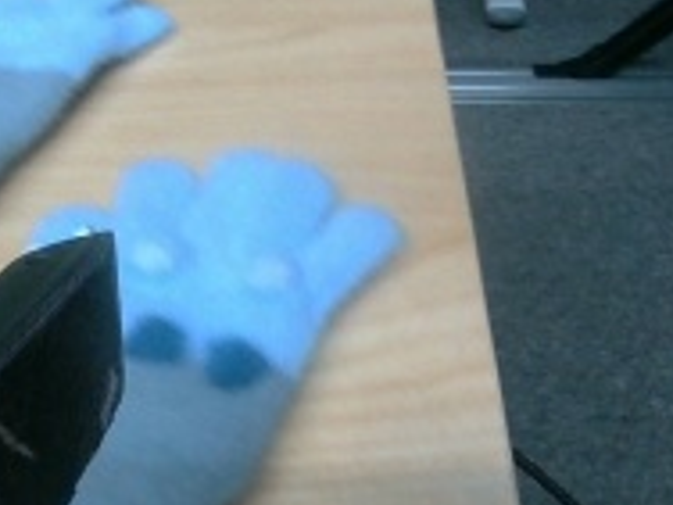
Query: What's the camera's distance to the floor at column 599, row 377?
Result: 89.8 centimetres
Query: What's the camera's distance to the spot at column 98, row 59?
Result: 24.7 centimetres
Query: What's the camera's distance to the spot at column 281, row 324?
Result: 16.9 centimetres
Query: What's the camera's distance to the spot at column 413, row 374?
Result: 17.3 centimetres
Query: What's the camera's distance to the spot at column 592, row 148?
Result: 117.9 centimetres
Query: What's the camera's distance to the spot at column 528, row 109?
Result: 125.2 centimetres
